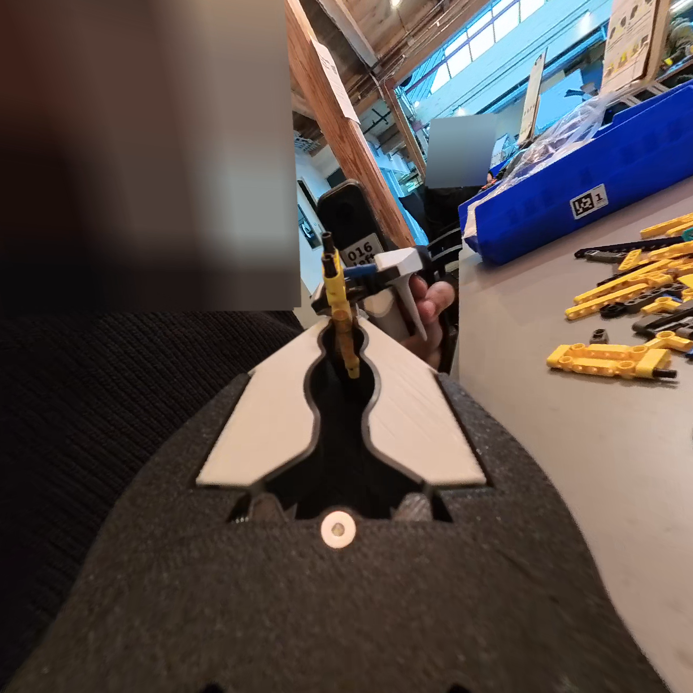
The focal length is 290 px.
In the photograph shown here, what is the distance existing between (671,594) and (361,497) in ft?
0.48

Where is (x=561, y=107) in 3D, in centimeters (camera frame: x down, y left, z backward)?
(-353.6, -317.3, -429.3)

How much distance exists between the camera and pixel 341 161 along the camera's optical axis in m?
1.81

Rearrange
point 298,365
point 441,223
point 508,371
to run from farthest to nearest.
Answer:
1. point 441,223
2. point 508,371
3. point 298,365

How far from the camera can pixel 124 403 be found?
17.3 cm

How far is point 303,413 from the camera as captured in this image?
81mm

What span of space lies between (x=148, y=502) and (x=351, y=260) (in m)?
0.26

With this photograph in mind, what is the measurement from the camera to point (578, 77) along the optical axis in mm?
4310

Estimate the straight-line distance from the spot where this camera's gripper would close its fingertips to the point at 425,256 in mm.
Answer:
91

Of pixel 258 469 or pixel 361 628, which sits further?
pixel 258 469

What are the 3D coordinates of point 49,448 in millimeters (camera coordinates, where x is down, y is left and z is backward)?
(50, 146, -142)

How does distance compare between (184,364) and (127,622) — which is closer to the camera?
(127,622)

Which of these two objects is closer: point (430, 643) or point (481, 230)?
point (430, 643)

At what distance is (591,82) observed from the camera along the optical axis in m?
4.12

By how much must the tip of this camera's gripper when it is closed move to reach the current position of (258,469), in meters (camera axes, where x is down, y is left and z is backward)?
(0.042, 0.020, 0.086)

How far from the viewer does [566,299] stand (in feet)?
0.93

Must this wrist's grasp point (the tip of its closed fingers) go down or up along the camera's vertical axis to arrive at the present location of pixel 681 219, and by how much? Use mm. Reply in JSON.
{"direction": "up", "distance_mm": 108}

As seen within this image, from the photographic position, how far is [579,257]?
0.34 meters

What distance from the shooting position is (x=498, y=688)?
3.7cm

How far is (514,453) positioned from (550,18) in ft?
24.21

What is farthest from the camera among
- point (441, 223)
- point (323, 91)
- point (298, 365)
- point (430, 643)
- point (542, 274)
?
point (441, 223)

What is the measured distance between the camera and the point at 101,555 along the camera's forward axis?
0.05 m

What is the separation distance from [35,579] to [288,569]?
0.16 m

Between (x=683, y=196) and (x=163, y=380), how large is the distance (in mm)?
567

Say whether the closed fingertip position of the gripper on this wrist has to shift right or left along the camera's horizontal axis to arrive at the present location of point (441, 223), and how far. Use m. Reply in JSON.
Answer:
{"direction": "right", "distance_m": 0.755}

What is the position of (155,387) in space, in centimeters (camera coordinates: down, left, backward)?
(2.7, 12.5, -19.0)

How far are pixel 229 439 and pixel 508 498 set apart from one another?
0.07m
